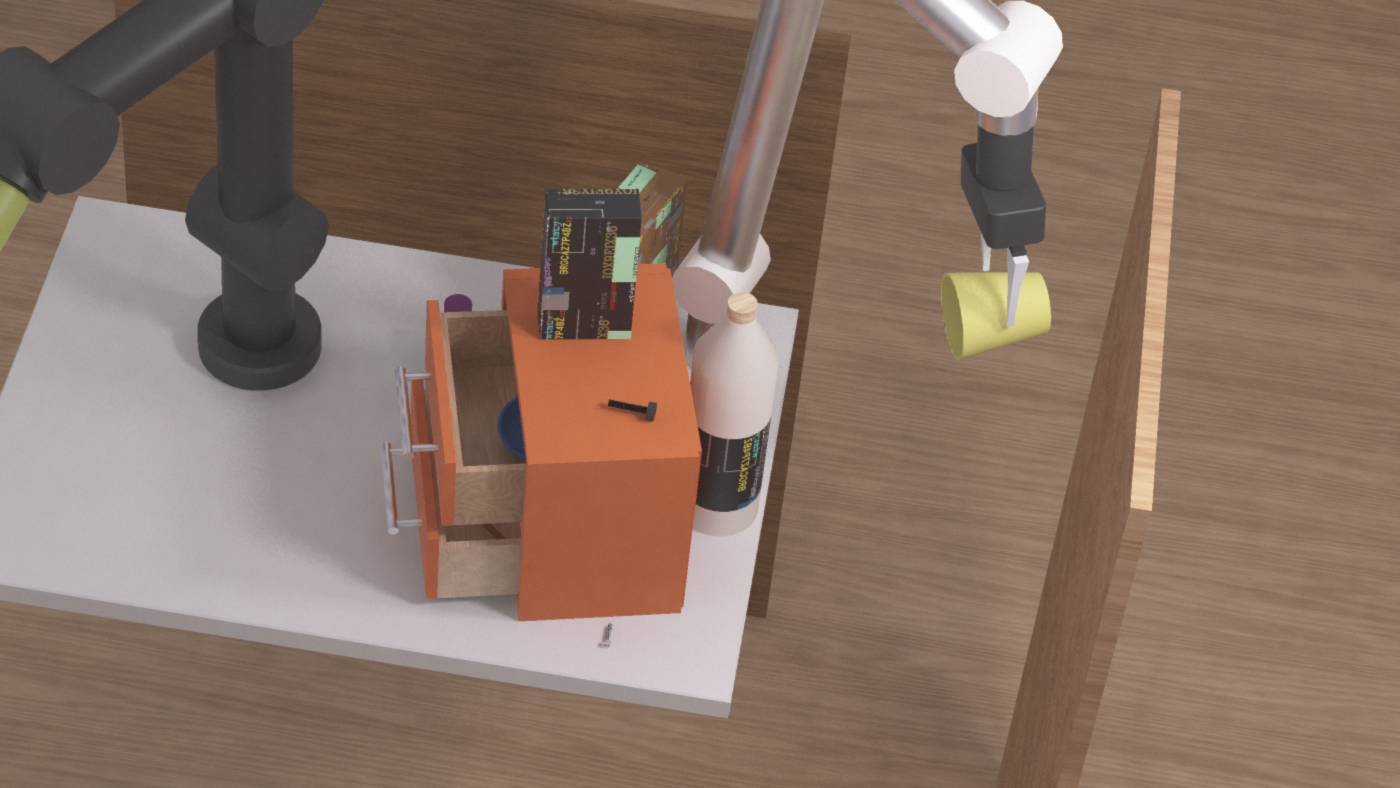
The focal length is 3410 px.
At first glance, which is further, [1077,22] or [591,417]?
[1077,22]

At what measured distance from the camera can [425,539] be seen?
3473 millimetres

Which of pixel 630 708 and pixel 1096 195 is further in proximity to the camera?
pixel 1096 195

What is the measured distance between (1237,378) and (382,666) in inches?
53.31

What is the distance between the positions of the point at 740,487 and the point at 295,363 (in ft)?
1.693

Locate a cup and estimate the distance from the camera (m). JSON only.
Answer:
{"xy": [987, 311], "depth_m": 3.459}

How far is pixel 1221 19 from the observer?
18.161 feet

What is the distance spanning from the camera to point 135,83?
129.72 inches

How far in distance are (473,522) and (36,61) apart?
24.71 inches

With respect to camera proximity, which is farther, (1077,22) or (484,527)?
(1077,22)

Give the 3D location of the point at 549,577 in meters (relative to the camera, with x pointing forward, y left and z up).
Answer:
(3.476, 0.154, -0.187)

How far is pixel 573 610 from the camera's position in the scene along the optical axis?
138.62 inches

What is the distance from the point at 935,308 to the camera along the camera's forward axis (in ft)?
16.520

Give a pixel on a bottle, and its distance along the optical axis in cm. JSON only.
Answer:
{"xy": [732, 416], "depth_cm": 348.4}

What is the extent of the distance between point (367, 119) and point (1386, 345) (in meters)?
1.756

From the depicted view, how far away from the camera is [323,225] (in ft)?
11.851

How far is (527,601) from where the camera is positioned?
3.500 meters

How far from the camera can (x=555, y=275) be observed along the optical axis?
3.393 meters

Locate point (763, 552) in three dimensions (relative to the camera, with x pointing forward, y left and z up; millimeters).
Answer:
(4511, -84, -210)
